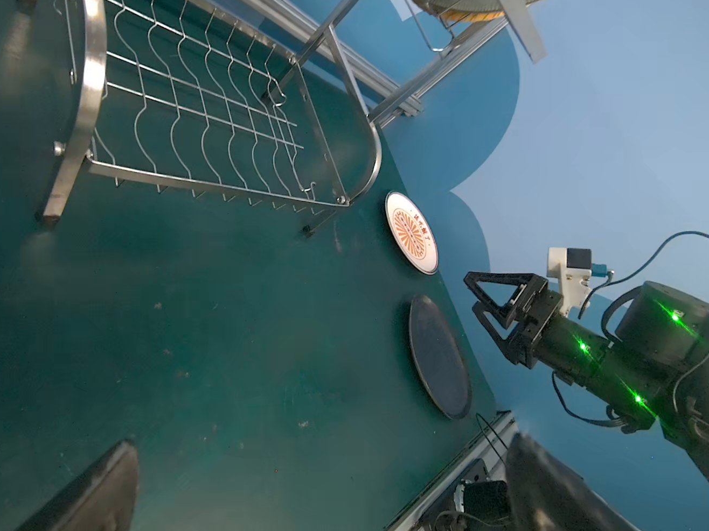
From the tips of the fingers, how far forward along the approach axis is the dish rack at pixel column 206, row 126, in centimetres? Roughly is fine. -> 39 centimetres.
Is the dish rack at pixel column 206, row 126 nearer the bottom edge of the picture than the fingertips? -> No.
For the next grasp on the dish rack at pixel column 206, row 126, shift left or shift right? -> Left.
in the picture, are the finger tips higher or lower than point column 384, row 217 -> Lower.
